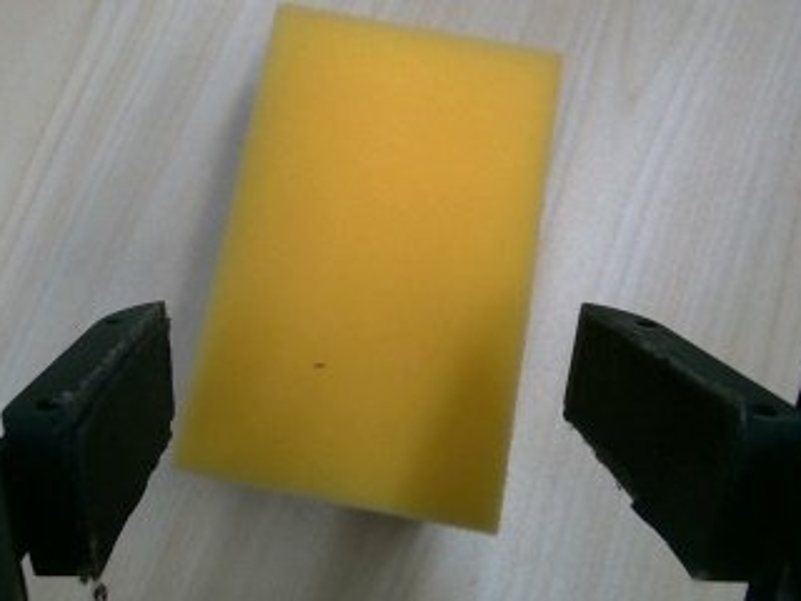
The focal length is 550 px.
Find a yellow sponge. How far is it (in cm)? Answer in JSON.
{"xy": [354, 384], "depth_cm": 11.5}
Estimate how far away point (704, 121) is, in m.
0.160
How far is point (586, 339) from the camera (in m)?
0.092
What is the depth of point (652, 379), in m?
0.078
